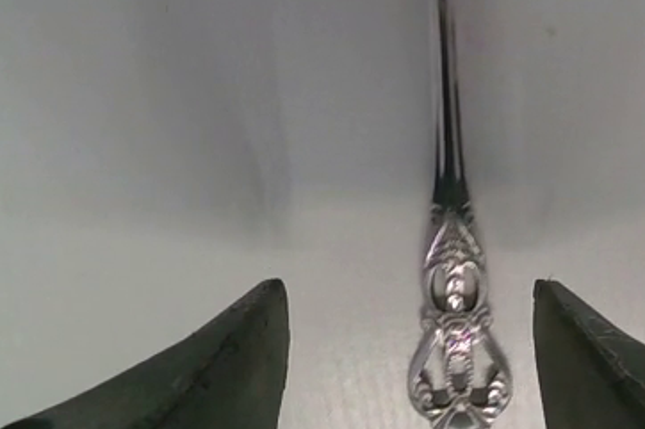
Operator: Checking alignment with the silver fork: does the arm go left or right? Answer in a sentence.
Robot: For the silver fork, it's right.
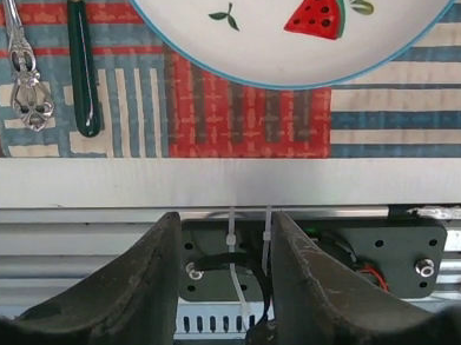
Operator: Checking alignment with the gold-coloured utensil near (87, 108): does the arm go left or right? Answer in a sentence.
Robot: For the gold-coloured utensil near (87, 108), it's left.
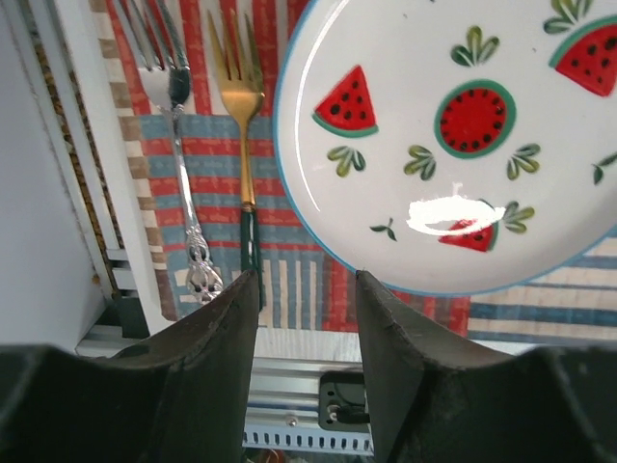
Operator: Checking alignment with the gold fork near (238, 76): does the arm go left or right? Answer in a sentence.
Robot: For the gold fork near (238, 76), it's left.
